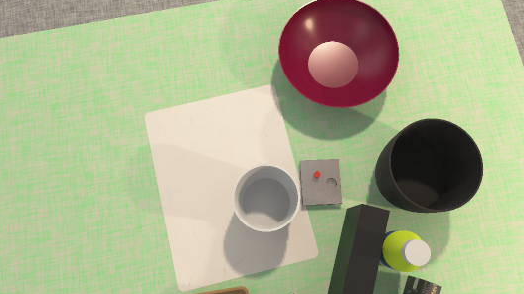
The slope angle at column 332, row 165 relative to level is 0°.
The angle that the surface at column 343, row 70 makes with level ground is 0°.
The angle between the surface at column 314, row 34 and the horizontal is 36°.
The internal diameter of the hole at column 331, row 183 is 1.7 centimeters.
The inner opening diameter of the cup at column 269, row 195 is 8.5 centimeters.
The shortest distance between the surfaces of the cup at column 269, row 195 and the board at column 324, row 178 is 1.5 centimeters.
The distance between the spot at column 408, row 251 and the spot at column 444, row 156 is 20.3 centimeters.
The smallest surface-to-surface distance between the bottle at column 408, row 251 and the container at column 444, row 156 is 3.3 centimeters.
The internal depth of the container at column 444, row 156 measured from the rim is 8.8 centimeters.
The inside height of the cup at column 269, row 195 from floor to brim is 7.3 centimeters.
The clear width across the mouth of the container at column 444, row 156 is 11.9 centimeters.
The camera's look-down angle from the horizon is 77°.
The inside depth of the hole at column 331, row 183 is 0.7 centimeters.
